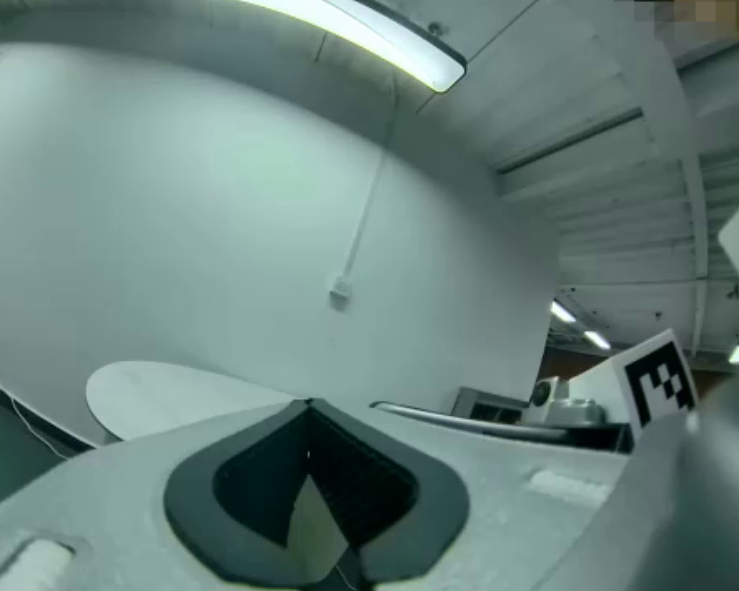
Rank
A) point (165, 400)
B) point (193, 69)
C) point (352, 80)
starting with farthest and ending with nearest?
point (352, 80), point (193, 69), point (165, 400)

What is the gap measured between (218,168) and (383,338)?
114.8 centimetres

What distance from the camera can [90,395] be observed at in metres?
0.384

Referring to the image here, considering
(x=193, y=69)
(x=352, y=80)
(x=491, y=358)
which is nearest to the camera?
(x=193, y=69)

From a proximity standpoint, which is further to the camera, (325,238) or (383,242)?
(383,242)

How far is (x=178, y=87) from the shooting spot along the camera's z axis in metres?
0.785

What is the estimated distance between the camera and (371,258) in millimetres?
1244

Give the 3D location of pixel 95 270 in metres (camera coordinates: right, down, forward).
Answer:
(-1.189, -0.092, 0.702)

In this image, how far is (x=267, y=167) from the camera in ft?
3.313

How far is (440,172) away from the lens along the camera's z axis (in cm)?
141.4

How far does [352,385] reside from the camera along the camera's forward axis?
123.0 cm

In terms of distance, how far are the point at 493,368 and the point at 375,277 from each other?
41.98 inches

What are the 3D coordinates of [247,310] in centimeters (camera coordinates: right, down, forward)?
(-52.9, 7.2, 100.9)

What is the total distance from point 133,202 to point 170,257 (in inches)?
12.78

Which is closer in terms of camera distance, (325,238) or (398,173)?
(325,238)

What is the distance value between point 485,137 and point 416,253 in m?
0.927

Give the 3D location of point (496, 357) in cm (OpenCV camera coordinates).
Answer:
(85.8, 41.2, 165.2)

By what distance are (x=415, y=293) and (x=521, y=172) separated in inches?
44.71

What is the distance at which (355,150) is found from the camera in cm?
118.8

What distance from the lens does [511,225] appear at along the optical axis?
5.527 feet

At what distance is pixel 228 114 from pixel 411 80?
1.025 meters

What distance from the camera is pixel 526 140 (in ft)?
4.383
